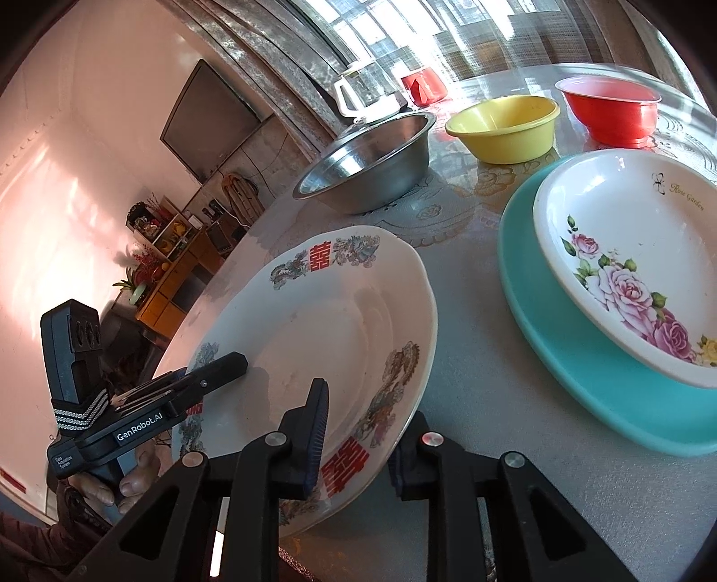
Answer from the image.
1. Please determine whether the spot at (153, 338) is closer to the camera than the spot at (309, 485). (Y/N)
N
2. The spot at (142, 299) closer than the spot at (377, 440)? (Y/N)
N
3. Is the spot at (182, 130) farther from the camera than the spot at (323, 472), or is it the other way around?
the spot at (182, 130)
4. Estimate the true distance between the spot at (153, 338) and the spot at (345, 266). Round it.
274 cm
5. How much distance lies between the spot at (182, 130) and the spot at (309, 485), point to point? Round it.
227 cm
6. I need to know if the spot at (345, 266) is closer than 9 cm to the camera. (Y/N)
N
